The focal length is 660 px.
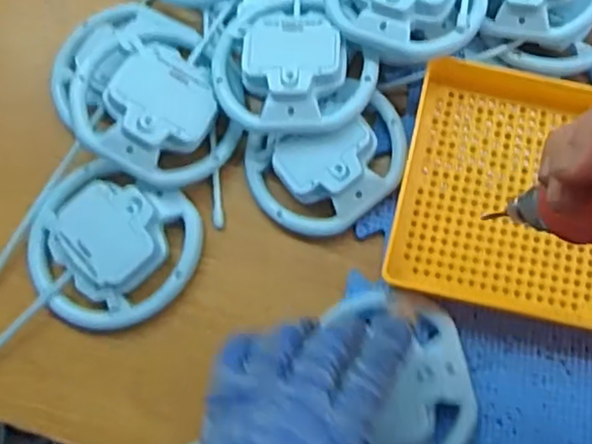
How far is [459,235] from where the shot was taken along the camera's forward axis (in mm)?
409

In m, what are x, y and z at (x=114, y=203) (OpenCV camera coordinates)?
(-0.107, -0.013, 0.422)

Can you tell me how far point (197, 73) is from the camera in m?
0.427

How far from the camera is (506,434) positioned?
396 mm

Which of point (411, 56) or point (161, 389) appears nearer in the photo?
point (411, 56)

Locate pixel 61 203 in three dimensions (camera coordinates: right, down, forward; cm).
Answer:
(-14.5, -1.4, 44.6)

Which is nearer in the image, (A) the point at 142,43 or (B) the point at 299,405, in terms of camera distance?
(B) the point at 299,405

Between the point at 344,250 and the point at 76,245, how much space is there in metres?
0.161

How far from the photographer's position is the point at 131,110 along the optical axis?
1.333 ft

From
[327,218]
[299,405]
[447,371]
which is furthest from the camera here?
[327,218]

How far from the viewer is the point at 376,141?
0.427 meters

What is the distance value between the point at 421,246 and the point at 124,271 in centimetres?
17.9

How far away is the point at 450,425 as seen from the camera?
386 mm

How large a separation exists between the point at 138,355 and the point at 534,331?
0.245 m

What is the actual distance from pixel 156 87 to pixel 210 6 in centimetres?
8.9

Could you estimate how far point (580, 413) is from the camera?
393mm

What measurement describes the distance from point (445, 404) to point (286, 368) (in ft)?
0.334

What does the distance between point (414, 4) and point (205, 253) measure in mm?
207

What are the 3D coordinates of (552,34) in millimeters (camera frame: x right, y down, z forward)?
(169, -122, 404)

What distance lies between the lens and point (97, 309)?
436 mm

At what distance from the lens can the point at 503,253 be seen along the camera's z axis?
1.326 feet

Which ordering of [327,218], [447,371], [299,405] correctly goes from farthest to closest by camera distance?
1. [327,218]
2. [447,371]
3. [299,405]

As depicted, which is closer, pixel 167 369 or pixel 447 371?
pixel 447 371
